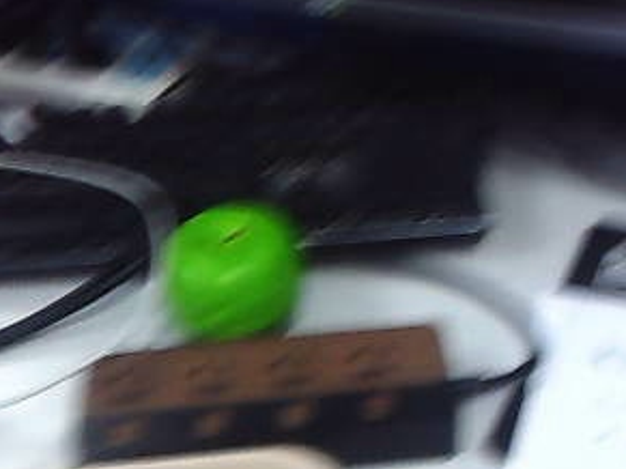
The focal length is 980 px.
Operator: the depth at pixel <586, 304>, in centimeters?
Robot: 58.5 centimeters
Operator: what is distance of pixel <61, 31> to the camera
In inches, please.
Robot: 29.5 inches
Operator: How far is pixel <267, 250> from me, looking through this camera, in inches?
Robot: 21.1 inches
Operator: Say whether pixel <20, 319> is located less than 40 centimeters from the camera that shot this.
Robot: No
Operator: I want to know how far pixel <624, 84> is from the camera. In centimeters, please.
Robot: 68.4 centimeters
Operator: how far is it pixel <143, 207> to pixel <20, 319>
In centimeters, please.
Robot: 9.9 centimeters
